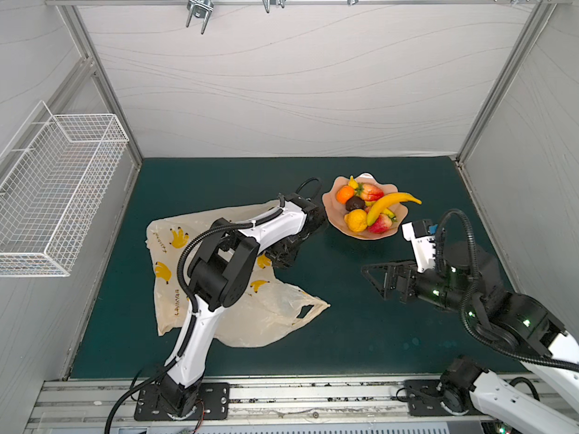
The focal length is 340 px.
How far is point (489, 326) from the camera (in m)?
0.491
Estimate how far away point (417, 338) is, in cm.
84.6
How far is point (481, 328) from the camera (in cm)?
50.0
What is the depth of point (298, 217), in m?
0.706
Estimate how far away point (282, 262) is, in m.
0.862
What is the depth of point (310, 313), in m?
0.861
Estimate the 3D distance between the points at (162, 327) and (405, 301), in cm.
53.8
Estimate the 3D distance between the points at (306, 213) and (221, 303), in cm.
25.7
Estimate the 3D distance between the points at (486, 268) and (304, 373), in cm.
50.2
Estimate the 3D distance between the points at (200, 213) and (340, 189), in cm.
43.0
